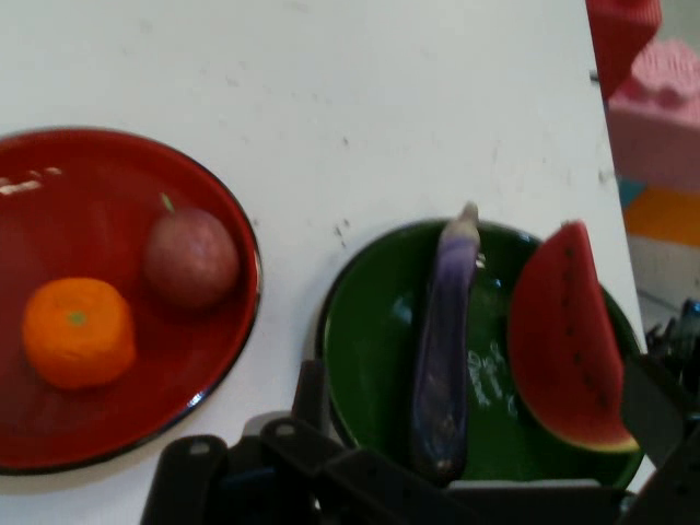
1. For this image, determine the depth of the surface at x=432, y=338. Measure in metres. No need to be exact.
0.42 metres
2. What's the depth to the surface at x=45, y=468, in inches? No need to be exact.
14 inches
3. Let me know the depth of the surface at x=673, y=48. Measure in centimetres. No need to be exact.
135 centimetres
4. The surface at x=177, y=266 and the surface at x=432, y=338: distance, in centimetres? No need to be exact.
17 centimetres
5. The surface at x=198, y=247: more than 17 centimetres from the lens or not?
yes
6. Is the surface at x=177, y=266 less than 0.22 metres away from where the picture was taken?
no
